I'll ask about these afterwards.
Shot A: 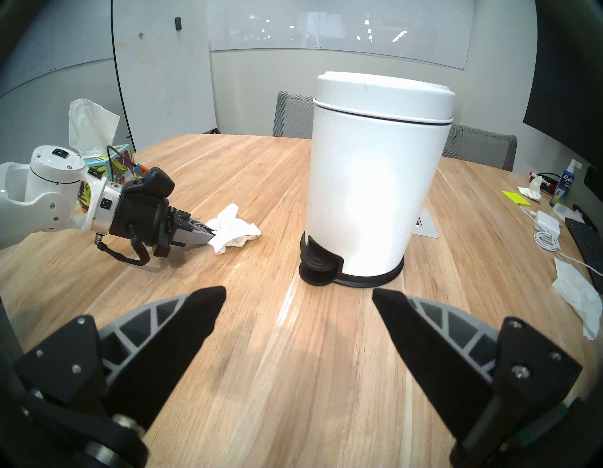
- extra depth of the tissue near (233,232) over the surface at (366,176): 0.15 meters.
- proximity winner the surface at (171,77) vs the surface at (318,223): The surface at (318,223).
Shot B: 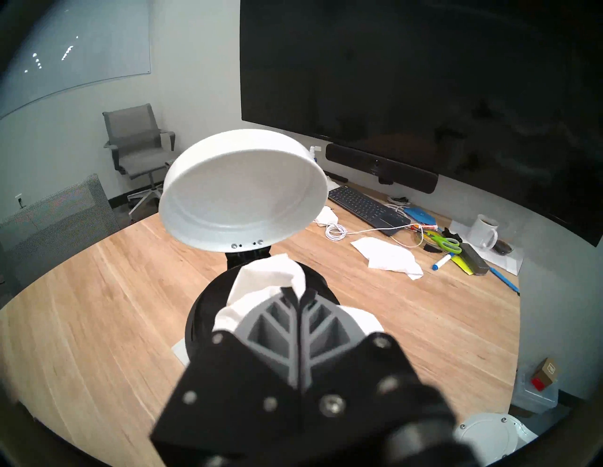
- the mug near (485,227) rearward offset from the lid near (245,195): 0.45 meters.
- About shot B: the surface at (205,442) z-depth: 0.04 meters.
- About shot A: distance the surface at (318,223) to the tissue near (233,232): 0.16 meters.
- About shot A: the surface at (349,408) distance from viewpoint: 0.21 meters.
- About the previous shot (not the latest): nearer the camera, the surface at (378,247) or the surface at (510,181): The surface at (378,247).
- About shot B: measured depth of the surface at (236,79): 1.28 meters.
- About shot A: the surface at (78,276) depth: 0.32 meters.
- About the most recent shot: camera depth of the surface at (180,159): 0.18 meters.
